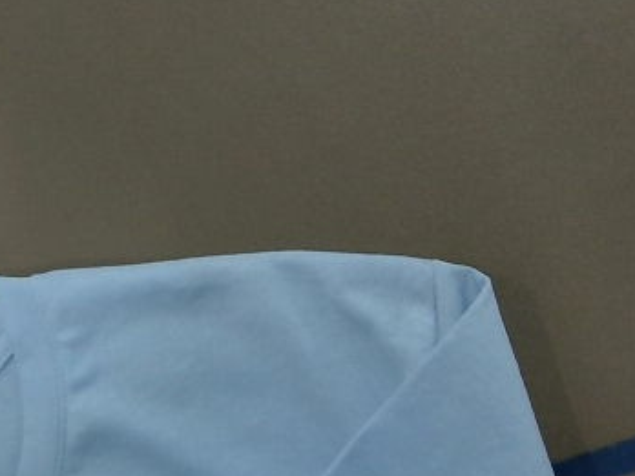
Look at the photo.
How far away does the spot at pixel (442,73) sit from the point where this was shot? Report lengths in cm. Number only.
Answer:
27.9
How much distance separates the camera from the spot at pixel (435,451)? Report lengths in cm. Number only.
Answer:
27.6
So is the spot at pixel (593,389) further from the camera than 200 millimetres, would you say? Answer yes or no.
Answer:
yes
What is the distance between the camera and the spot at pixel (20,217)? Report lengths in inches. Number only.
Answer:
12.5
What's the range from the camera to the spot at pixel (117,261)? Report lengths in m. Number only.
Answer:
0.308
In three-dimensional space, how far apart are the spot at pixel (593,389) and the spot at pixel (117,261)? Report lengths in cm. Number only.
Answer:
16.8
